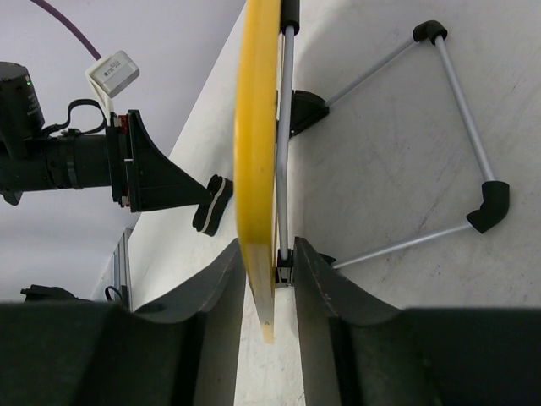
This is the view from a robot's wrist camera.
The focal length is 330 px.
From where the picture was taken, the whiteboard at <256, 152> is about 7.4 centimeters away.
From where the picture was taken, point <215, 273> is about 9.9 centimeters away.
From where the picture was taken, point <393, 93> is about 23.7 centimeters away.
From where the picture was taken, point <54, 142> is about 31.9 centimeters away.
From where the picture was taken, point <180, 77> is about 69.8 centimeters away.
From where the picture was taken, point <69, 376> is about 2.9 centimeters away.
